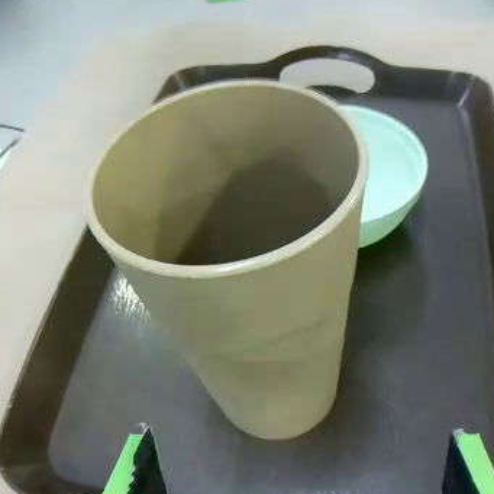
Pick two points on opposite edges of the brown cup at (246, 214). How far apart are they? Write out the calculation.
Actual span ≈ 11.3 cm
Opposite edges: (161, 101), (342, 342)
Span in pixels = √((342 − 161)² + (342 − 101)²) = 301 px
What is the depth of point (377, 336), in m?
0.297
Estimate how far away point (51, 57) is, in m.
2.358
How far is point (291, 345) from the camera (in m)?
0.173
